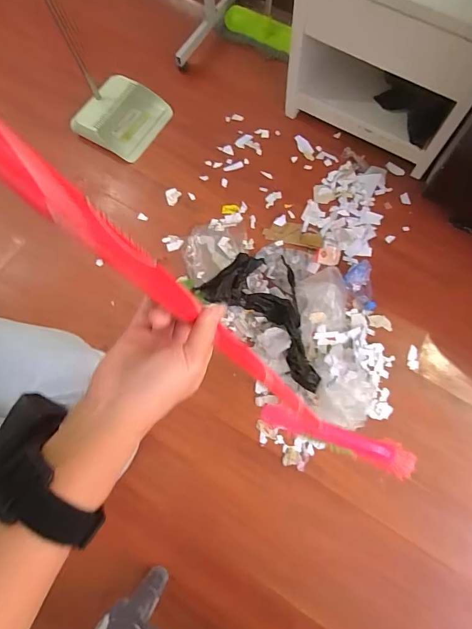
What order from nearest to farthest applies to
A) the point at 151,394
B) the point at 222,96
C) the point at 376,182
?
the point at 151,394, the point at 376,182, the point at 222,96

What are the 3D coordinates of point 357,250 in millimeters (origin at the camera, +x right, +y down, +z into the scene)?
(391, -210, 1198)

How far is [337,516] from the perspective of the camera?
1.04 metres

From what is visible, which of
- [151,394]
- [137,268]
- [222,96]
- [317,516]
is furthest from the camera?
[222,96]

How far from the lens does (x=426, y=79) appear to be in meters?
0.90

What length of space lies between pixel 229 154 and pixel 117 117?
409mm

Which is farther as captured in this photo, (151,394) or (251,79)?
(251,79)

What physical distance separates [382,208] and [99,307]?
0.96 metres

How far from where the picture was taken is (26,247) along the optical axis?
1.29 metres

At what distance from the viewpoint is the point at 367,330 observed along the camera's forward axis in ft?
3.76

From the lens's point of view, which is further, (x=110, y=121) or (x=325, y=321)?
(x=110, y=121)

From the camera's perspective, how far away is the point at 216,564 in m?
1.04

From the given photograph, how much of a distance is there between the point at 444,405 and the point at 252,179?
0.91 metres

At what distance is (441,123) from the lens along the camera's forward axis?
3.272 ft

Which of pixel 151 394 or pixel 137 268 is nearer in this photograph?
pixel 137 268

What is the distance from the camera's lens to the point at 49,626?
1.02 m

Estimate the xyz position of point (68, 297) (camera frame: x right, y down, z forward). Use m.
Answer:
(-0.517, -0.067, 1.275)

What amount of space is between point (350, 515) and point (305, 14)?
51.93 inches

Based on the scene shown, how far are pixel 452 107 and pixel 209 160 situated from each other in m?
0.77

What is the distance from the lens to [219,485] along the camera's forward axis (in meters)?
1.09

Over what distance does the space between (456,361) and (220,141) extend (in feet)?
3.47

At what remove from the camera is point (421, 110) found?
106.1cm

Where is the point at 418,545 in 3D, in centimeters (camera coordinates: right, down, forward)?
(45.9, 56.4, 101.1)
